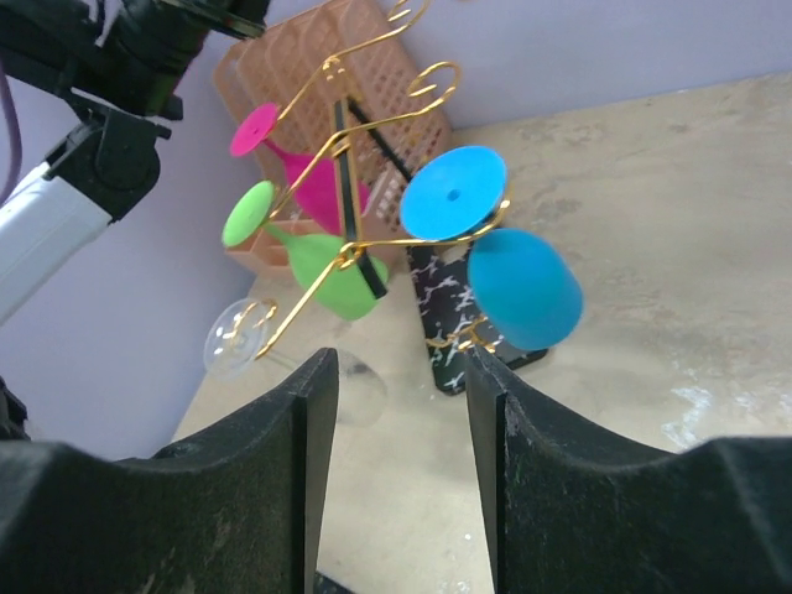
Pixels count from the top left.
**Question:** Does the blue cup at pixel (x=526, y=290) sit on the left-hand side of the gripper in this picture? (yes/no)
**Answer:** No

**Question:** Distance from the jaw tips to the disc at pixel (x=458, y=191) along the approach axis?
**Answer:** 6.9 inches

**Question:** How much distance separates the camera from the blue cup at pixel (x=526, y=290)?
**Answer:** 14.4 inches

